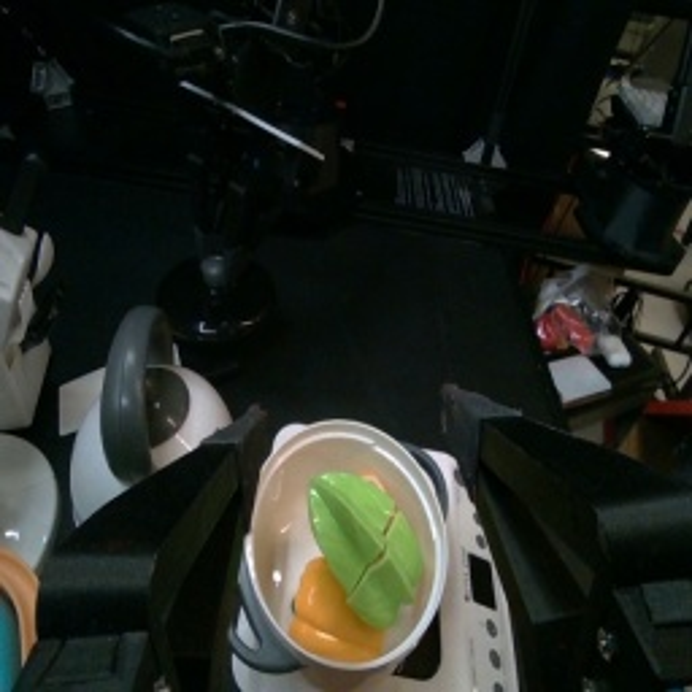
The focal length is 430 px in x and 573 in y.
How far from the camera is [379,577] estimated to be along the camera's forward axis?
27.2 cm

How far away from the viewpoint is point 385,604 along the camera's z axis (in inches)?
10.84

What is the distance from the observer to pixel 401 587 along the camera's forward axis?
0.273m
